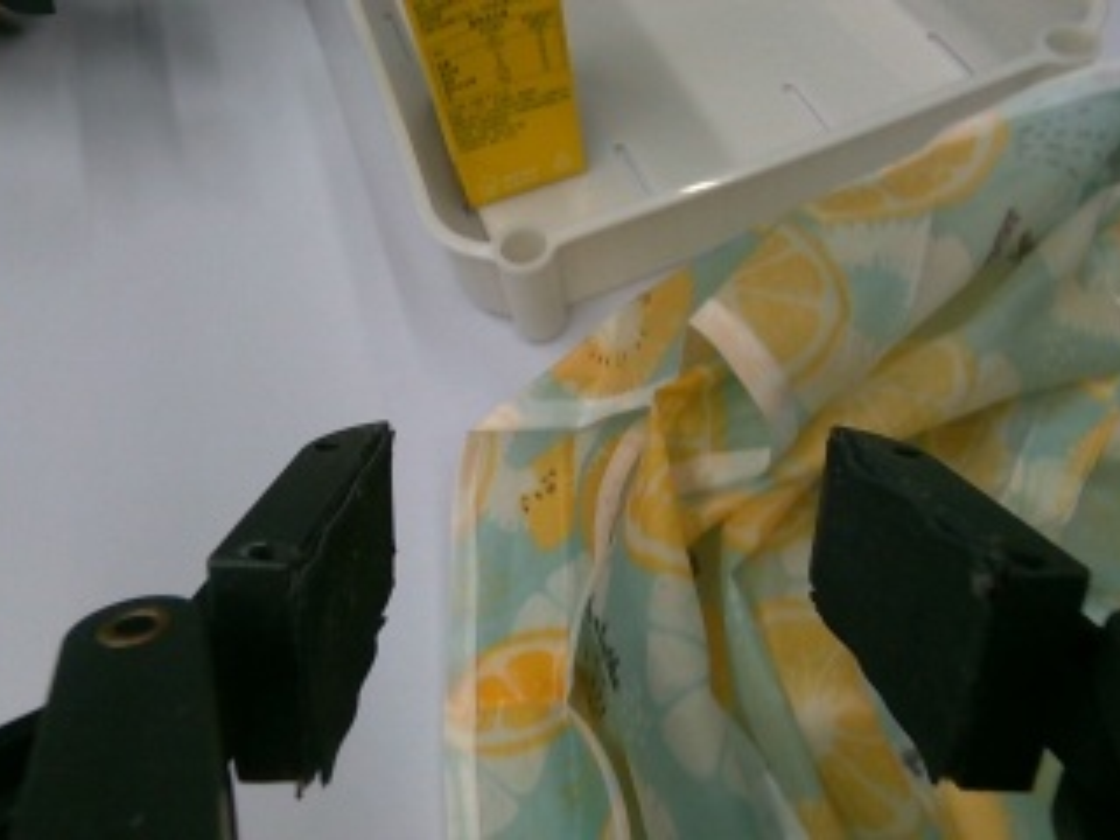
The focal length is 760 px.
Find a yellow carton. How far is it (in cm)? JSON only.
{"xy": [491, 43], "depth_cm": 20.8}
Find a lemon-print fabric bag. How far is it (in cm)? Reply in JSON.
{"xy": [663, 708], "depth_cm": 12.8}
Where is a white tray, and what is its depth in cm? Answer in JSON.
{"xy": [750, 96], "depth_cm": 26.5}
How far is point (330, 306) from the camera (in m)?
0.251
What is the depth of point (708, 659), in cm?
12.7
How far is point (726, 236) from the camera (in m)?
0.226
